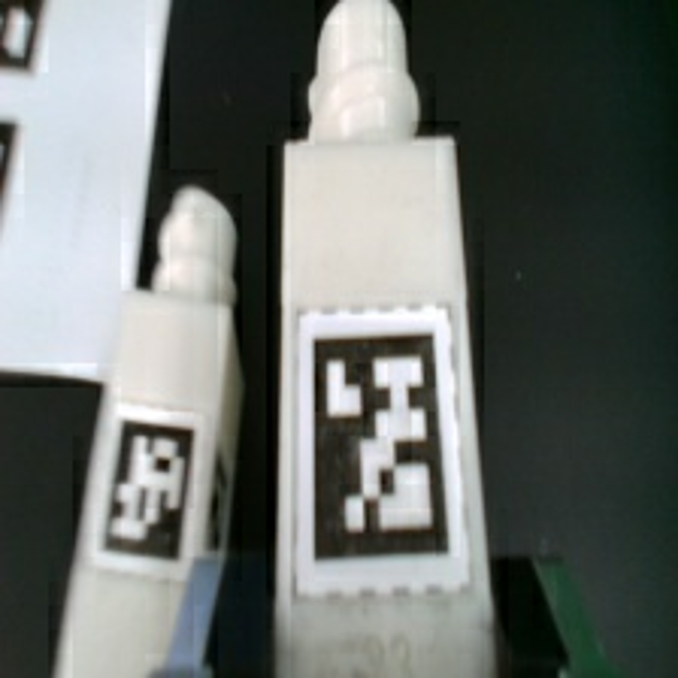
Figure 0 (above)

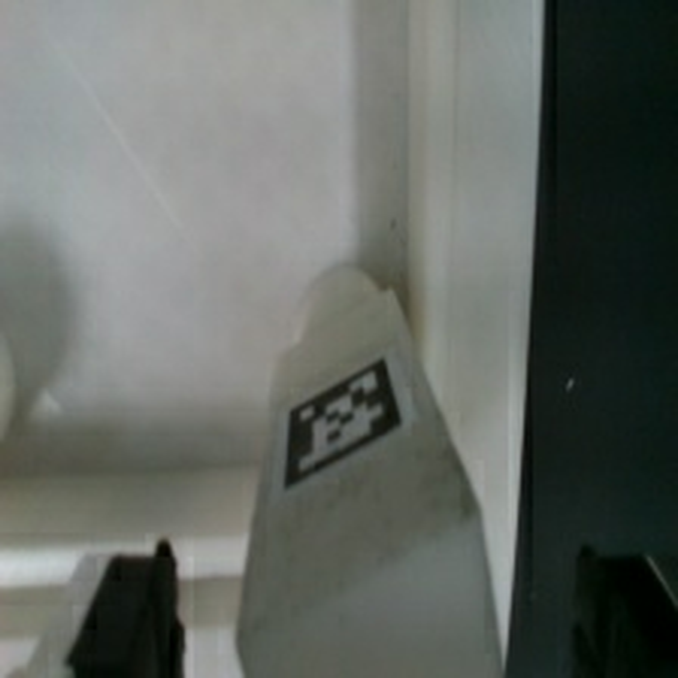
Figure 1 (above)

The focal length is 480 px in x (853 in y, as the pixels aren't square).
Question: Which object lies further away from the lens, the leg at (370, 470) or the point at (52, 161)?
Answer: The point at (52, 161).

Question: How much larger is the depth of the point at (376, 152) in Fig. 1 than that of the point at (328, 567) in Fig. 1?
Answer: 0.078 m.

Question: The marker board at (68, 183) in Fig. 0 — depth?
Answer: 0.165 m.

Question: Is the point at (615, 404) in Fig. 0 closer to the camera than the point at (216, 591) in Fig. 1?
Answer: Nope.

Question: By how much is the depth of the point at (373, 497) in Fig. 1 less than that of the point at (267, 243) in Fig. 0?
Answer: 0.099 m.

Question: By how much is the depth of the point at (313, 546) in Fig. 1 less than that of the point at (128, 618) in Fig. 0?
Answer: 0.040 m.

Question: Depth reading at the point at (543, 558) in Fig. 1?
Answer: 0.166 m.

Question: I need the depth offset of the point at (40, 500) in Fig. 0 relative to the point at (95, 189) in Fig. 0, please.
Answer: -0.027 m.

